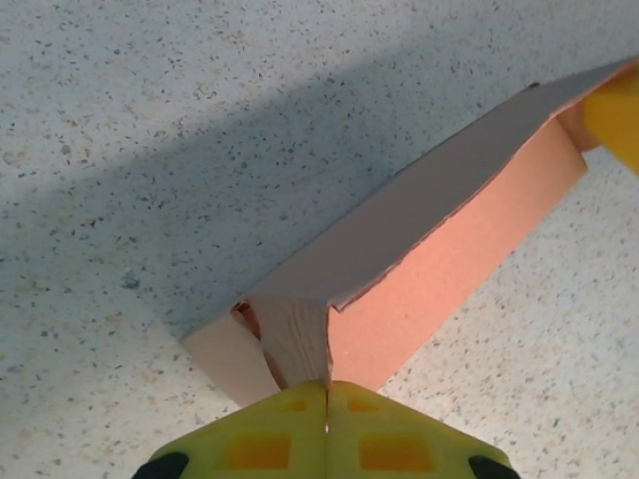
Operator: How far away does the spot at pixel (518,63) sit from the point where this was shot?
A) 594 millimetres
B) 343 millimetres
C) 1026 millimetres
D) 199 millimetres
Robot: B) 343 millimetres
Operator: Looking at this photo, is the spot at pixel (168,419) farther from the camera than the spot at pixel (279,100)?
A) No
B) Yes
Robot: A) No
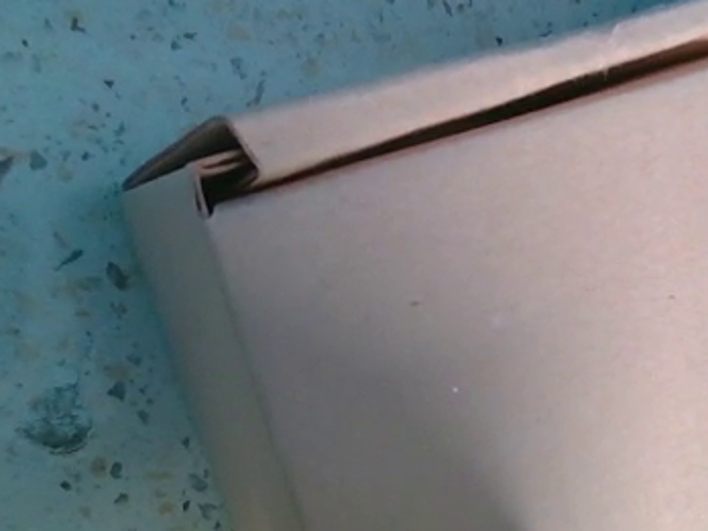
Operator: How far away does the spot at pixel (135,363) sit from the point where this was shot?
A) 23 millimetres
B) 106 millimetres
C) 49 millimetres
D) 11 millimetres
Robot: B) 106 millimetres
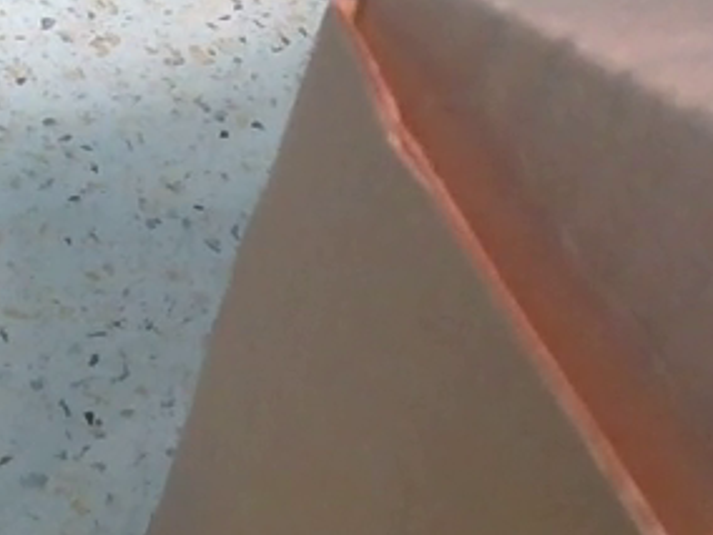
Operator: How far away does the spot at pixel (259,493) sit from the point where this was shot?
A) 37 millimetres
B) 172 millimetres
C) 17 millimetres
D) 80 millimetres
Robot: D) 80 millimetres
